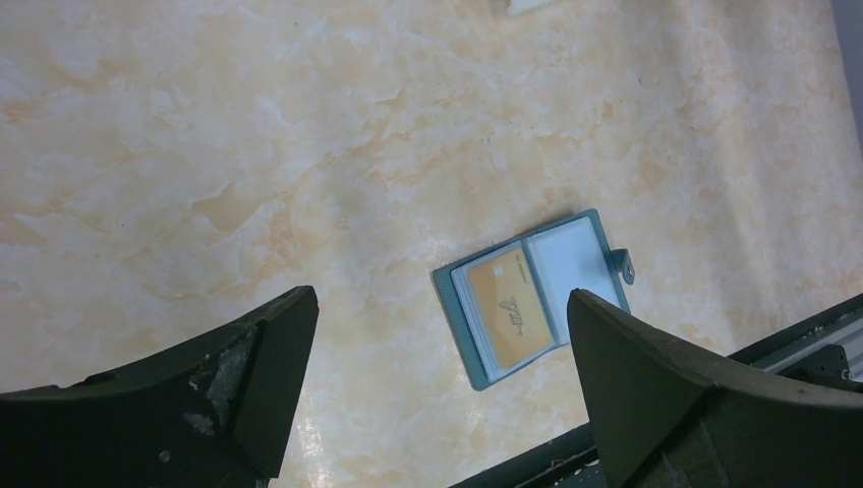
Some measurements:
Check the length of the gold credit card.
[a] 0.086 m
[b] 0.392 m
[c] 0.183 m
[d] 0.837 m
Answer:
[a]
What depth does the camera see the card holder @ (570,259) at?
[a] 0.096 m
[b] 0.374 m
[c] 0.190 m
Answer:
[b]
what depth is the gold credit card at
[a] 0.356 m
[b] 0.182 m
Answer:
[a]
